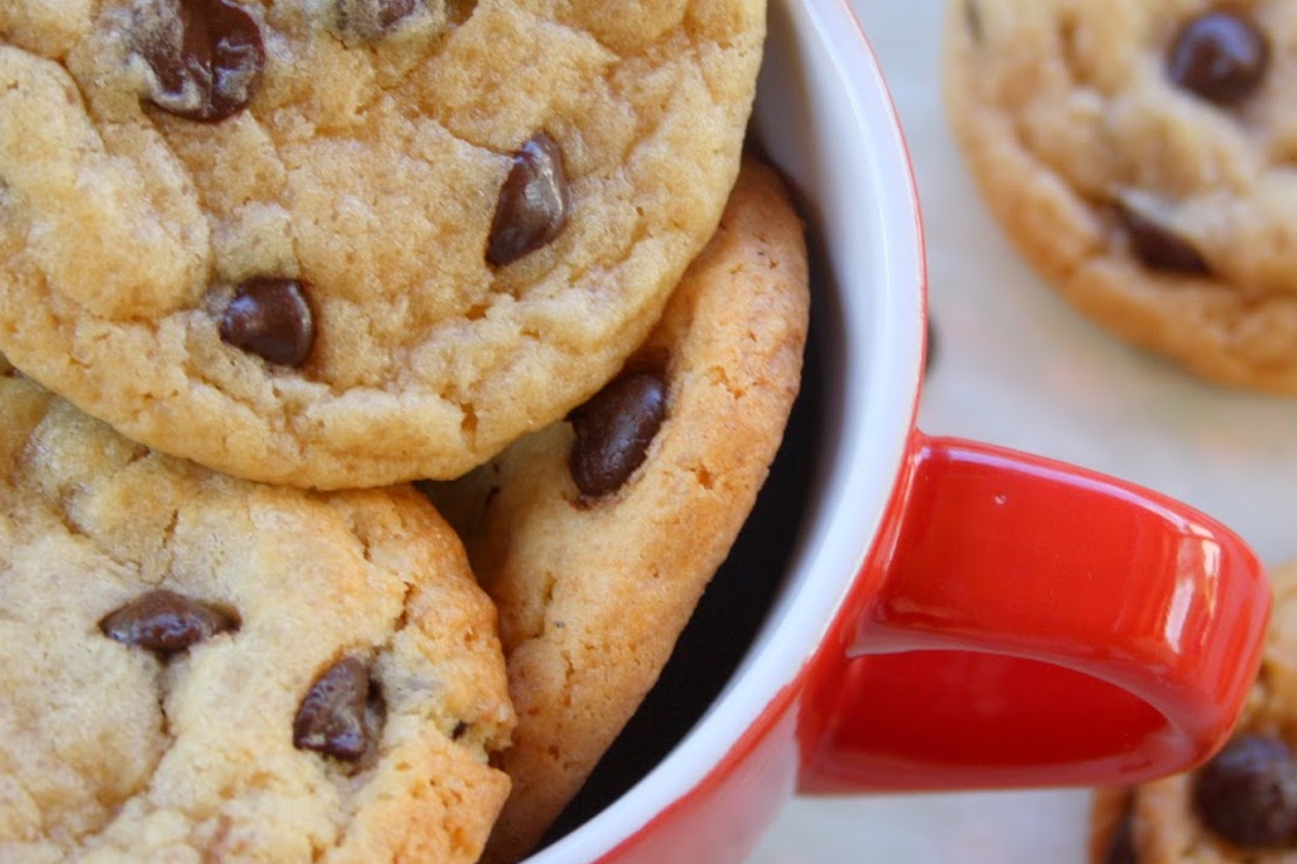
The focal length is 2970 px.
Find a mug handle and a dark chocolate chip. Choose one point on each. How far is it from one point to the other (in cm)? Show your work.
Mug handle: at (1036, 633), depth ≈ 22.9 cm
Dark chocolate chip: at (167, 622), depth ≈ 21.0 cm
Offset in the image plane ≈ 6.3 cm
Depth offset = 22.9 − 21.0 = 1.9 cm
Total distance = √(offset in the image plane² + depth offset²) = √(6.3² + 1.9²) = 6.6 cm
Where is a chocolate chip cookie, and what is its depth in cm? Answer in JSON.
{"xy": [293, 11], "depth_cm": 21.9}
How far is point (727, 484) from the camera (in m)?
0.217
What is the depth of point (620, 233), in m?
0.224
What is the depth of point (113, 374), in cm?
21.2
